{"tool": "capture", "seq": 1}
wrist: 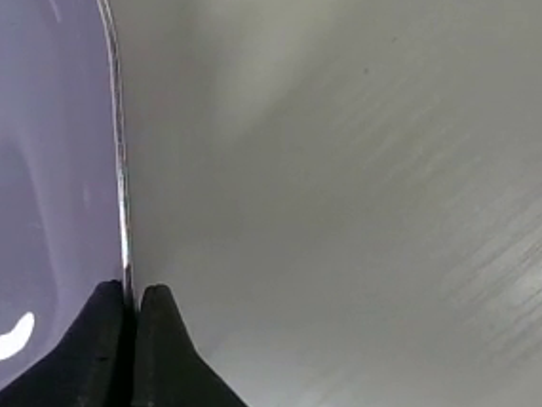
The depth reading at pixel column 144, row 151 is 0.16 m.
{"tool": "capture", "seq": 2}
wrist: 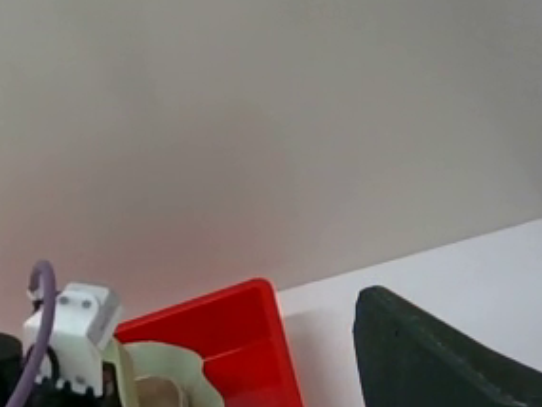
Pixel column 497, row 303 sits 0.78 m from the camera.
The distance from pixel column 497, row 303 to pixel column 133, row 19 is 0.45 m.
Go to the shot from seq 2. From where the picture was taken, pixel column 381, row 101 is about 0.74 m away.
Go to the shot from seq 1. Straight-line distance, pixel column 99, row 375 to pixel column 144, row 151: 0.07 m.
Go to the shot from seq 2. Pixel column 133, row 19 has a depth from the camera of 0.66 m.
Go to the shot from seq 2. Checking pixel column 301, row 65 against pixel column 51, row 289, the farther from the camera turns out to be pixel column 301, row 65.
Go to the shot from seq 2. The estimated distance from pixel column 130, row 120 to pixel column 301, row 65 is 0.17 m.
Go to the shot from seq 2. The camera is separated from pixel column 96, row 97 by 0.70 m.
